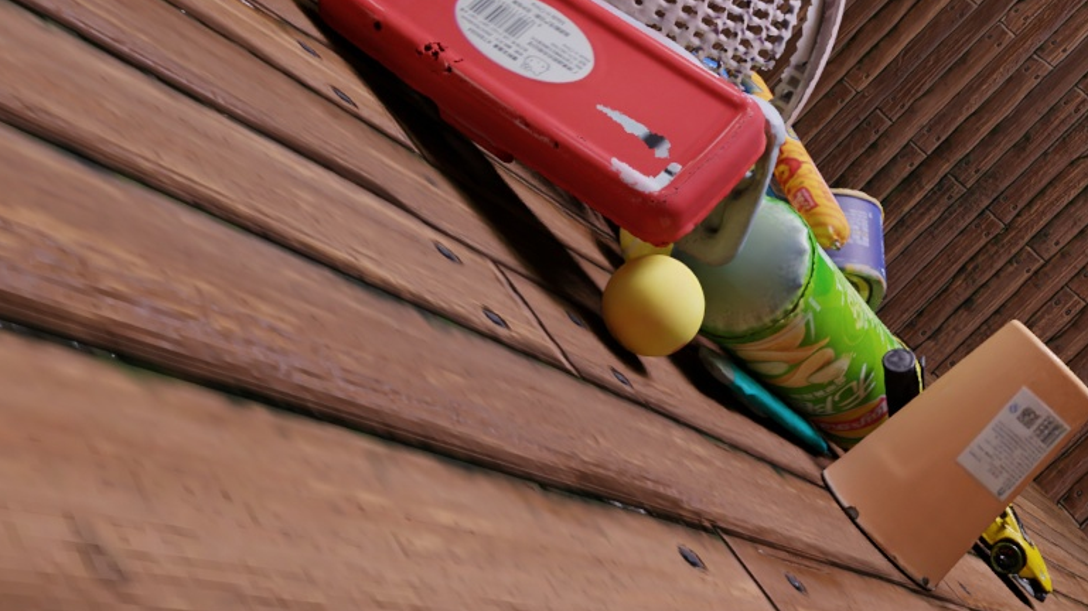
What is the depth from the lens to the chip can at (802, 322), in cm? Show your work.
Edge pixels: (683, 239), (852, 446)
Physical size parallel to the image plane ≈ 13.7 cm
Size in pixels = sqrt((852 - 683)^2 + (446 - 239)^2) = 267 px
Focal length ≈ 1300 px
Distance from the camera = focal length * physical size / size in pixels = 1300 * 13.7 / 267 = 66.7 cm
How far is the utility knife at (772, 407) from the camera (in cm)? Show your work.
Edge pixels: (697, 351), (827, 455)
Physical size parallel to the image plane ≈ 8.2 cm
Size in pixels = sqrt((827 - 697)^2 + (455 - 351)^2) = 166 px
Distance from the camera = focal length * physical size / size in pixels = 1300 * 8.2 / 166 = 64.2 cm
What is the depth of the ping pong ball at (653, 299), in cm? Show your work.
Edge pixels: (654, 254), (654, 358)
Physical size parallel to the image plane ≈ 4.1 cm
Size in pixels = 358 - 254 = 104 px
Distance from the camera = focal length * physical size / size in pixels = 1300 * 4.1 / 104 = 51.2 cm
